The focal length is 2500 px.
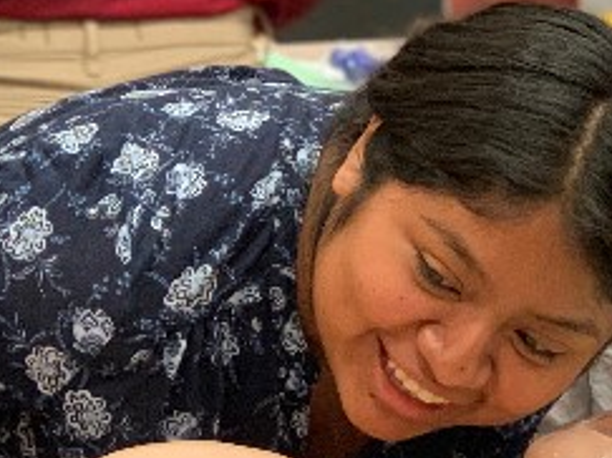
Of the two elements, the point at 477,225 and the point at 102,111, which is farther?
the point at 102,111

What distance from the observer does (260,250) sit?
5.49ft

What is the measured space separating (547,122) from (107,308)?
0.33 m

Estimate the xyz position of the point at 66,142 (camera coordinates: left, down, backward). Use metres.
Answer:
(0.16, -0.06, -1.70)

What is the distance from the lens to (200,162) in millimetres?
1687

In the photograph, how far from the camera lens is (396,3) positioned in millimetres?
4321

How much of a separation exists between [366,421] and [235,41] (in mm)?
1065

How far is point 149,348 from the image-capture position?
1674 millimetres

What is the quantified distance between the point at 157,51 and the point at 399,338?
1.04 meters

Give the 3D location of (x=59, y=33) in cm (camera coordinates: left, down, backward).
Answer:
(24, -19, -247)

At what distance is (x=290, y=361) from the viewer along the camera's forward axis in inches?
67.2

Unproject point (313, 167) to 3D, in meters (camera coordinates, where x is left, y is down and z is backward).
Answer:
(-0.01, -0.04, -1.69)

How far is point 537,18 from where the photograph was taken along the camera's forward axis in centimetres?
156

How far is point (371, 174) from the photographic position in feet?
5.09

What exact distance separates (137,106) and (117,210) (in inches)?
4.4

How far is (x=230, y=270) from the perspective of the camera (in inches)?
65.7

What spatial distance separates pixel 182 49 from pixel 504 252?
3.57 ft

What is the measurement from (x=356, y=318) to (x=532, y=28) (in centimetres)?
21

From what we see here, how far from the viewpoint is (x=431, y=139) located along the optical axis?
59.7 inches

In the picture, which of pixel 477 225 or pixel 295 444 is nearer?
pixel 477 225
